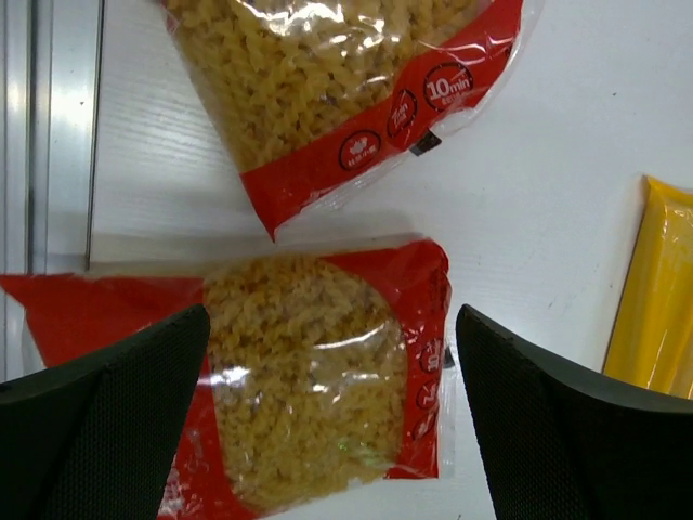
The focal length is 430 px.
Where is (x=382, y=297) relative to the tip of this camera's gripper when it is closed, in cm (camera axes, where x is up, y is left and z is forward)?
(-0.1, -2.5, 7.0)

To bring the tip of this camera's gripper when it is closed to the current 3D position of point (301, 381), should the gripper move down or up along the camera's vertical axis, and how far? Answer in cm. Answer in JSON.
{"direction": "down", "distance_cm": 4.3}

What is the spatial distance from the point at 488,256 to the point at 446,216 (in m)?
0.041

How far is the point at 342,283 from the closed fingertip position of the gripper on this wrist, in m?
0.068

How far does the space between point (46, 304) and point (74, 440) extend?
136mm

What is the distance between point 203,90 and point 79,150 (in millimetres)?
78

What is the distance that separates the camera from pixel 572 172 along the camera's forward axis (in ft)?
0.881

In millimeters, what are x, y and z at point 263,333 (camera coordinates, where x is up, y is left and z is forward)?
(-33, 40, 204)

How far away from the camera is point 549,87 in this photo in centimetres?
24.9

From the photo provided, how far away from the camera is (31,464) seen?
6.7 cm

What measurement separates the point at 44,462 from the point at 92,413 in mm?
13

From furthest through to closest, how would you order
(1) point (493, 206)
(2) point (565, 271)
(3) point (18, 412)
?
1. (2) point (565, 271)
2. (1) point (493, 206)
3. (3) point (18, 412)

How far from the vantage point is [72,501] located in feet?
0.254

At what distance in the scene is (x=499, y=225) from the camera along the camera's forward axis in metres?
0.267

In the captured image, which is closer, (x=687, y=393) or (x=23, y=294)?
(x=23, y=294)

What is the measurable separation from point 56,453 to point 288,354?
13.9 cm

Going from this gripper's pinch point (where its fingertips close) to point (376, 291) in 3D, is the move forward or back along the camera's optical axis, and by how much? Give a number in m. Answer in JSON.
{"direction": "forward", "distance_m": 0.069}

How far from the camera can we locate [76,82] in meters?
0.201

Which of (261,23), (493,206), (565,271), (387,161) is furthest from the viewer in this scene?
(565,271)

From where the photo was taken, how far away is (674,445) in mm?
49

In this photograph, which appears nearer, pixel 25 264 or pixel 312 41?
pixel 312 41

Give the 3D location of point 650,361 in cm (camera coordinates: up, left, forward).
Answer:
(-6.9, -21.5, 29.7)

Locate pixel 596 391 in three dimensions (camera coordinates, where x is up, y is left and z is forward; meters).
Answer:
(-0.022, -0.043, 0.073)

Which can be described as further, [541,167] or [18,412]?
[541,167]

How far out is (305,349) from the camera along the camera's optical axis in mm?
211

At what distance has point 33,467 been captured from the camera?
0.067m

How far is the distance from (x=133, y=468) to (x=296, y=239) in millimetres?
156
